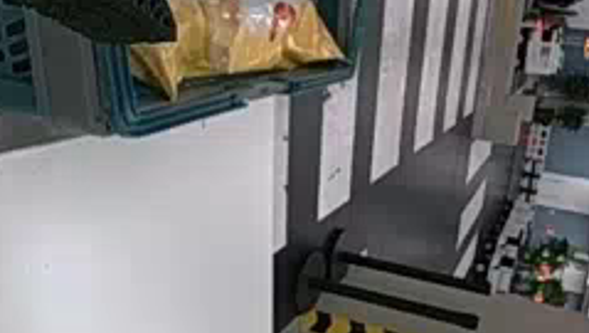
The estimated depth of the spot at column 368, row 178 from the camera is 3.33 m.
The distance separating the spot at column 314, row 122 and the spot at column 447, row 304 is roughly 1.39 m.
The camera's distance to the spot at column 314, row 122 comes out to 2.53 m.
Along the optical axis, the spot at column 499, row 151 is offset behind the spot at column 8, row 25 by 8.97 m.
